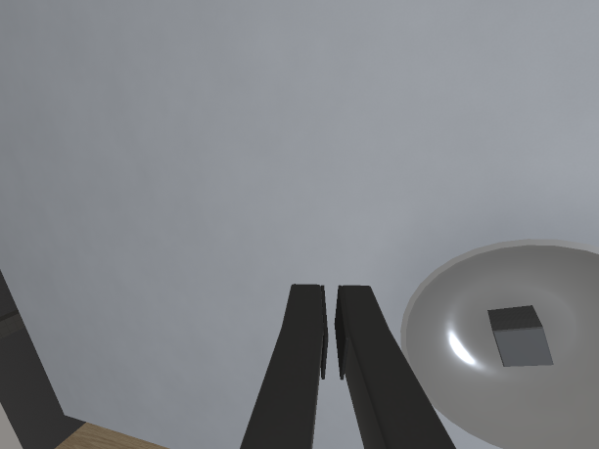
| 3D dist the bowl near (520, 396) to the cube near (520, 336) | 53 mm |
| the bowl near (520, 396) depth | 186 mm |
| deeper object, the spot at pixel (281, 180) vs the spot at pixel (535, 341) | the spot at pixel (281, 180) |
